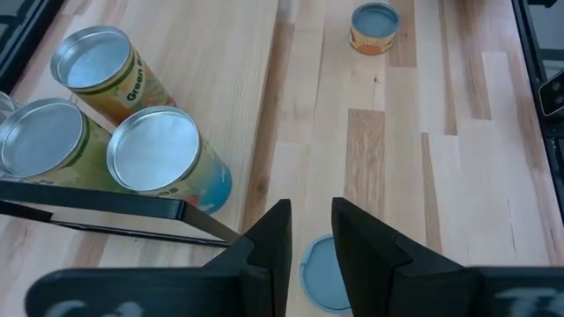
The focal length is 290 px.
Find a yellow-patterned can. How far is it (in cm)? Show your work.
Location: (374, 26)
Edges: (351, 26), (396, 31)
Size in the image = sqrt((396 - 351)^2 + (31 - 26)^2) = 45 px
Actual size ≈ 6.0 cm
Distance from the camera = focal length * actual size / size in the image = 290 * 6.0 / 45 = 38.7 cm
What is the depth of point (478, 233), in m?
0.305
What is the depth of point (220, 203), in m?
0.281
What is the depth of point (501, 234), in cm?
30.3
